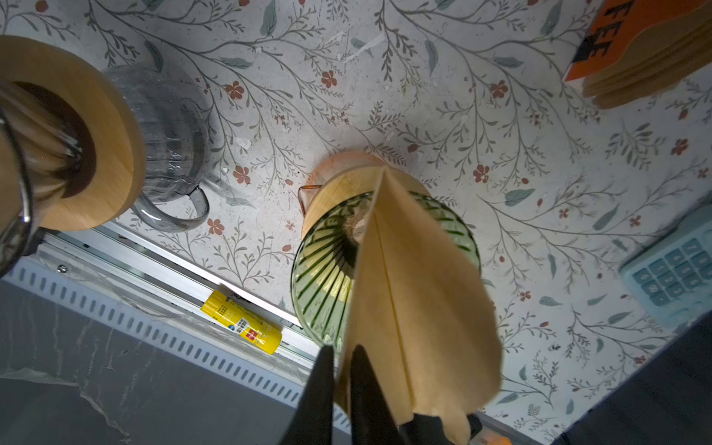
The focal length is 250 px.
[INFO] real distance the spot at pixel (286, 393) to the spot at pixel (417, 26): 43.5 cm
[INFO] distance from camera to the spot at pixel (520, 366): 34.6 cm
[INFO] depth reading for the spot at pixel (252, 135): 24.6 cm
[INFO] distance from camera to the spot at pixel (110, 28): 21.6 cm
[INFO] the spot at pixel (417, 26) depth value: 22.2 cm
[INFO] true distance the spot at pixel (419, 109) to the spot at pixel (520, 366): 35.4 cm
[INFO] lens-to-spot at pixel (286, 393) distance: 34.9 cm
